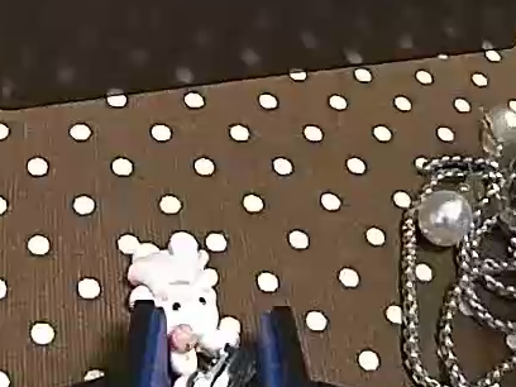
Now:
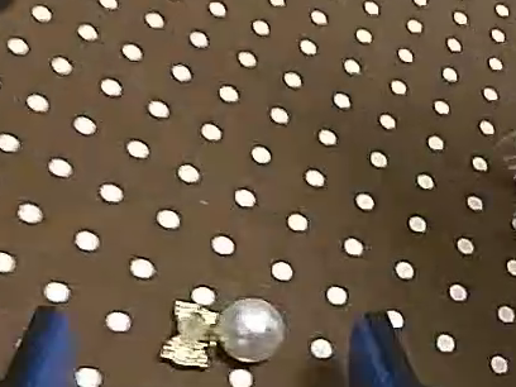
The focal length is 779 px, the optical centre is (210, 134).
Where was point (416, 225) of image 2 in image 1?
out of view
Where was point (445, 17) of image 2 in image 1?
out of view
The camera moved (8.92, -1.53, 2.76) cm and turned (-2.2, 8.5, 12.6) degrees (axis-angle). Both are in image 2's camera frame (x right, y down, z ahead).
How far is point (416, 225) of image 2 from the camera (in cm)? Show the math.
Same point in image 1: out of view, so can't triangulate
Depth ~ 15.9 cm
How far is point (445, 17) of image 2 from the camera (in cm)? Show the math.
Same point in image 1: out of view, so can't triangulate
Depth ~ 20.1 cm
